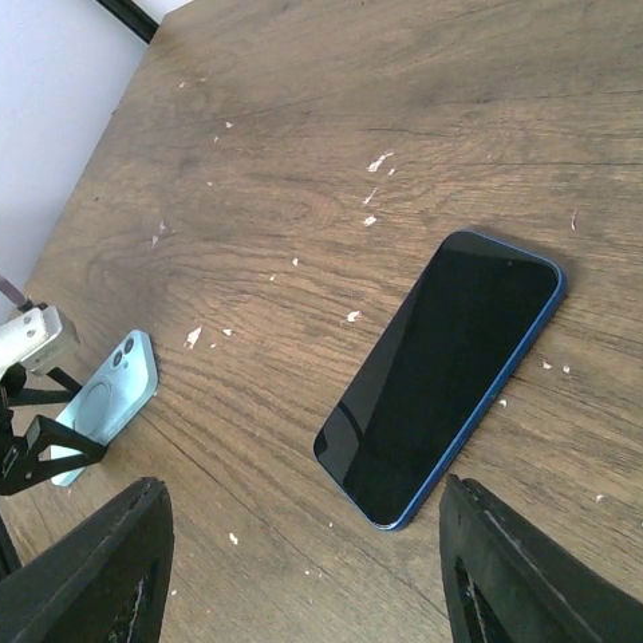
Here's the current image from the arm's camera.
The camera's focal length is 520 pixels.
How long is the dark phone, as best you can tell (inches)? Digits only.
=> 6
Which is nearer to the camera, would you say: the light blue phone case seen at (123, 382) or the dark phone?
=> dark phone
